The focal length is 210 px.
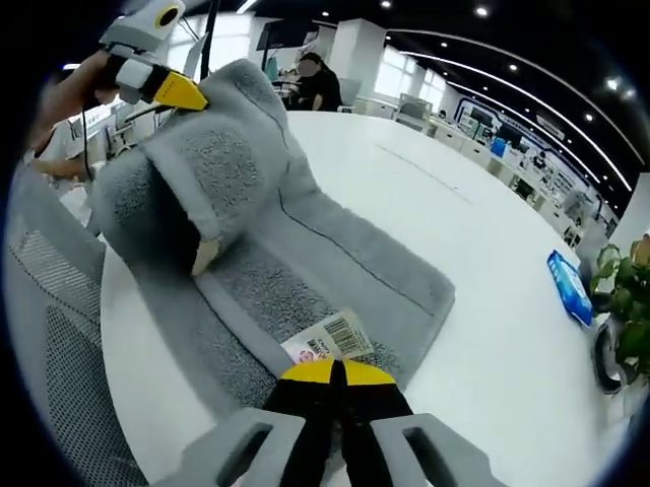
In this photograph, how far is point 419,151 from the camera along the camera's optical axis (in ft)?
1.866

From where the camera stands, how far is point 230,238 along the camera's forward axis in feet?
0.478

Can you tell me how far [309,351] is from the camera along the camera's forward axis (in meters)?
0.114

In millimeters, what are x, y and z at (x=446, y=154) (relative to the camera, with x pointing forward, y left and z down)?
(674, -433, -395)

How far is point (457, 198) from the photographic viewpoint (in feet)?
1.184

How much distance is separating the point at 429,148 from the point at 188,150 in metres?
0.778

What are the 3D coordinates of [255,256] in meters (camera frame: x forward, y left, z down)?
(0.152, 0.058, -0.001)

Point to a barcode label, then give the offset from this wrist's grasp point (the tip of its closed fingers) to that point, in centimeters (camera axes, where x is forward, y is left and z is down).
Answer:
(333,338), offset (-0.7, 1.1, -0.7)

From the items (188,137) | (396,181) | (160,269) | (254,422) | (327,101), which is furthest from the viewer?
(327,101)

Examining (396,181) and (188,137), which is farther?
(396,181)

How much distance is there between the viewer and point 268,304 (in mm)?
130

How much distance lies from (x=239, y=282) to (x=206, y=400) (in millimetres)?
82

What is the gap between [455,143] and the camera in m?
2.006

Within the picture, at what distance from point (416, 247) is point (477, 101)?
23.061 feet

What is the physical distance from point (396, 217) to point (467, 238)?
4.52 inches

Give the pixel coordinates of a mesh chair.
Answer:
(51, 335)

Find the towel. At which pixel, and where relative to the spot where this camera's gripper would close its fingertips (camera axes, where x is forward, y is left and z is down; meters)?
(335,254), offset (0.044, 0.010, -0.058)

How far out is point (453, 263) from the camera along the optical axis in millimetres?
215

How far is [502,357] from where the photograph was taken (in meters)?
0.138

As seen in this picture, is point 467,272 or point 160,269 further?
point 467,272
